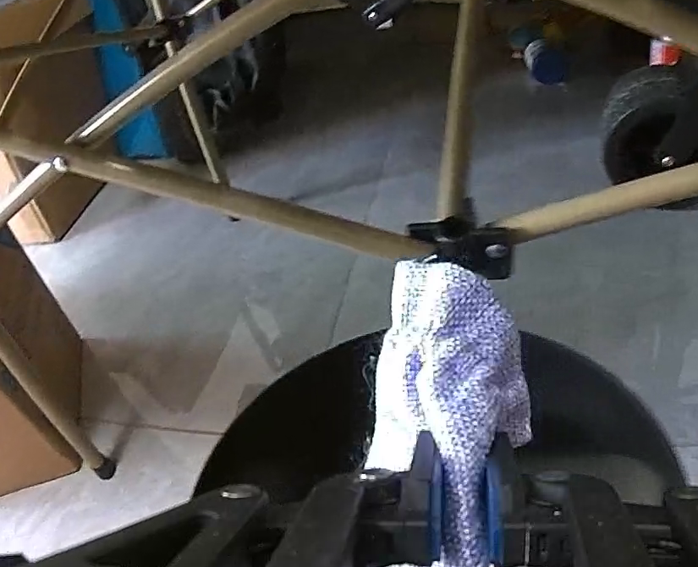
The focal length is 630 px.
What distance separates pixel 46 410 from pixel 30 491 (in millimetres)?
165

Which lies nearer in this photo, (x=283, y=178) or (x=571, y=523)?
(x=571, y=523)

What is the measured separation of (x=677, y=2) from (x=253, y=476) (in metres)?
0.652

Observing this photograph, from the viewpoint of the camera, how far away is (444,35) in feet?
3.996

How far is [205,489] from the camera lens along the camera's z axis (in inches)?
10.73

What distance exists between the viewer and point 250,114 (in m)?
0.831

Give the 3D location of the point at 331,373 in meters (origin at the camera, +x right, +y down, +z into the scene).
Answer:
(-0.009, 0.045, 0.317)

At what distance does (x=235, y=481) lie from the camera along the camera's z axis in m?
0.291

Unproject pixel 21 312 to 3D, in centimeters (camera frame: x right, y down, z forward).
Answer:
(-37.1, 3.0, 63.8)

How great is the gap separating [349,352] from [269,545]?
23.1 centimetres

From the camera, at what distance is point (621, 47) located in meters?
1.046

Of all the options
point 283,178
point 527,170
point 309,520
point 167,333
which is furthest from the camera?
point 283,178

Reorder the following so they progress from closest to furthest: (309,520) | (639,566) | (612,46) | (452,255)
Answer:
1. (639,566)
2. (309,520)
3. (452,255)
4. (612,46)

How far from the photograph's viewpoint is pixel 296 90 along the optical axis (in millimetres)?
1182

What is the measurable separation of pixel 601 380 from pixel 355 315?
463 millimetres

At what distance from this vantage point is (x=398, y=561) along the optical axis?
92mm

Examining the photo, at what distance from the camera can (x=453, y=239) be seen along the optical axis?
0.940 ft

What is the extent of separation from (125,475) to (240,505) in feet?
1.993

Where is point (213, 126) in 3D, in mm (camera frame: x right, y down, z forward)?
(-190, -213, 834)

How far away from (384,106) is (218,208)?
815mm

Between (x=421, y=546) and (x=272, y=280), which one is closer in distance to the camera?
(x=421, y=546)

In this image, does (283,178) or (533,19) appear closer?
(283,178)

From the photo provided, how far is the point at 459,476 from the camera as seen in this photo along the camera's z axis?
0.121 metres
